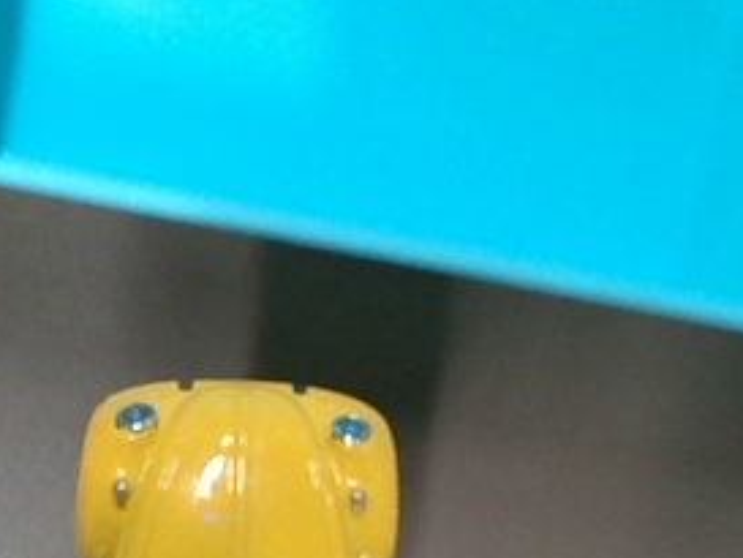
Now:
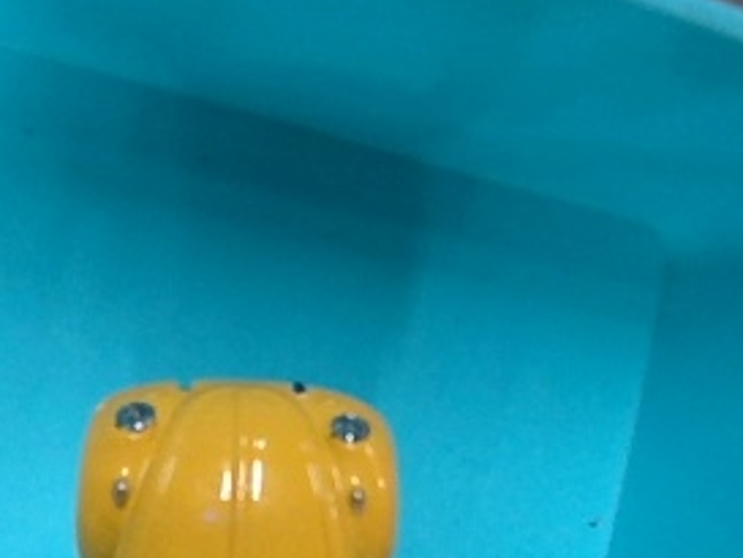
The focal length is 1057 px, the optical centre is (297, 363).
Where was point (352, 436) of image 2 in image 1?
moved
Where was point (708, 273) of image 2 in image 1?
out of view
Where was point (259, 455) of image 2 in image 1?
moved
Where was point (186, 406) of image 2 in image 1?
moved
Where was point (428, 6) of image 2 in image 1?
out of view
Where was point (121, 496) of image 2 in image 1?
moved
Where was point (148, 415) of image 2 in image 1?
moved
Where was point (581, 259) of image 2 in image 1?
out of view
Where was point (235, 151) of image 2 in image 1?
out of view
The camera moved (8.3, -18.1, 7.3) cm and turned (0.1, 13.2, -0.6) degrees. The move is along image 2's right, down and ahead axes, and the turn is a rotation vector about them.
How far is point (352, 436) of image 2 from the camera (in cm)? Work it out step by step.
Match in image 1: it moved, so can't triangulate
Depth by eye ≈ 15.0 cm
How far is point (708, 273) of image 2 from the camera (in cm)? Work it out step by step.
Match in image 1: out of view, so can't triangulate
Depth by eye ≈ 24.6 cm
